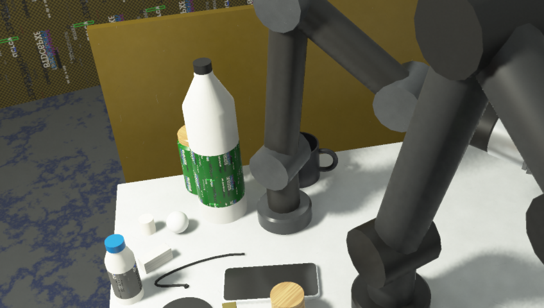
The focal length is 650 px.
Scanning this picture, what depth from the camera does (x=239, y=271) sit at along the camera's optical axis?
3.566 feet

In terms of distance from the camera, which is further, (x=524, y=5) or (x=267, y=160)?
(x=267, y=160)

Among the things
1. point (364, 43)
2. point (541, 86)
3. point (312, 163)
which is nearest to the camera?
point (541, 86)

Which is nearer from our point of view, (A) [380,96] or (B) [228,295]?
(A) [380,96]

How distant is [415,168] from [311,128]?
74.9 centimetres

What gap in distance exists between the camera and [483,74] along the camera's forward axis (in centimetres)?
60.4

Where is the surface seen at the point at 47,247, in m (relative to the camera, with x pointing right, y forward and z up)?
(-0.855, 2.490, -0.356)

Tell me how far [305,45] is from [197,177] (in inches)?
13.07

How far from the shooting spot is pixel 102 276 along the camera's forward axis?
234.4 centimetres

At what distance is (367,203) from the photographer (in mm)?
1216

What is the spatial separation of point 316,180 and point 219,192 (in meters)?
0.219

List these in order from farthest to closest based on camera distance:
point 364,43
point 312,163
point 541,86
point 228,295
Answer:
point 312,163
point 228,295
point 364,43
point 541,86

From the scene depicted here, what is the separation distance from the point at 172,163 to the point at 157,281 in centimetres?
45.3

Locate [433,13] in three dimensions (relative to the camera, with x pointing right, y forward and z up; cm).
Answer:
(15.2, 61.5, 13.2)

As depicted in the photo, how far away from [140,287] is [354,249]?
1.180 feet

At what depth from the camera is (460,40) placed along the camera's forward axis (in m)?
0.595

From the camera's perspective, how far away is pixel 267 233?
3.839ft

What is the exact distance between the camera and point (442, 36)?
615 millimetres

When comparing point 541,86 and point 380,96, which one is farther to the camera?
point 380,96

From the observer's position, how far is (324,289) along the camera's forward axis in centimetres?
105.2

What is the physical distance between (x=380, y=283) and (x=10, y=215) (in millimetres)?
2138

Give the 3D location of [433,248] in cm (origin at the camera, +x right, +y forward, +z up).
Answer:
(22.6, 91.6, -13.3)

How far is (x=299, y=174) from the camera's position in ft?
4.090
